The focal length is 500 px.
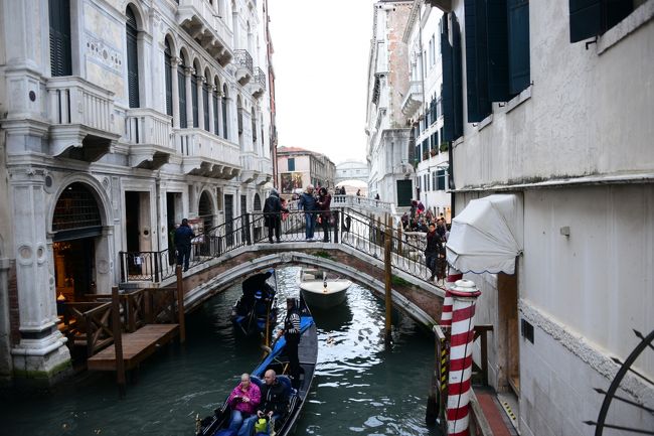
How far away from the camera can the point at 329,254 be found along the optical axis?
37.5 feet

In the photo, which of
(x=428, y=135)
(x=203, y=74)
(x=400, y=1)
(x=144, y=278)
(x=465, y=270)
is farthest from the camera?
(x=400, y=1)

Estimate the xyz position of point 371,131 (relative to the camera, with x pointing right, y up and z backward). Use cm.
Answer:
(484, 936, -5409)

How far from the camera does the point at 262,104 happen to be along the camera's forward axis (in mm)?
23578

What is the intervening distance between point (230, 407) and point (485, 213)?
3898 millimetres

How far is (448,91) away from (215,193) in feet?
32.7

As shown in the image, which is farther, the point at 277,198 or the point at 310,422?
the point at 277,198

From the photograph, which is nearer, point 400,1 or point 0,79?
point 0,79

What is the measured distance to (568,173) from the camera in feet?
12.0

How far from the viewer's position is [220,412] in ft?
20.5

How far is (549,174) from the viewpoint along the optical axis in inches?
159

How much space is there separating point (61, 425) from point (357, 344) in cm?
621

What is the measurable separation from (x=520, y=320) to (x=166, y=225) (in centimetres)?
938

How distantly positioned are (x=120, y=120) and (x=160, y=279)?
3493 millimetres

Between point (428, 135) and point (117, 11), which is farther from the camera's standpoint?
point (428, 135)

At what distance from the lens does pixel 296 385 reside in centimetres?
776

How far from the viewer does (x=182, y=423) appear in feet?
24.3

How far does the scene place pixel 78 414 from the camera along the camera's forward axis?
745 cm

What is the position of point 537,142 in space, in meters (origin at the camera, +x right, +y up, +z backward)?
(1.83, 0.65, -4.33)

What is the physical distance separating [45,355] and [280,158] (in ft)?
148

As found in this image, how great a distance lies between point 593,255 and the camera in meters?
3.25

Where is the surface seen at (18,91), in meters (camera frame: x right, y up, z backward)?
(-4.57, 1.88, -7.42)

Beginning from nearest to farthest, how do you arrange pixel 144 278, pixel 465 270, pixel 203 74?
1. pixel 465 270
2. pixel 144 278
3. pixel 203 74
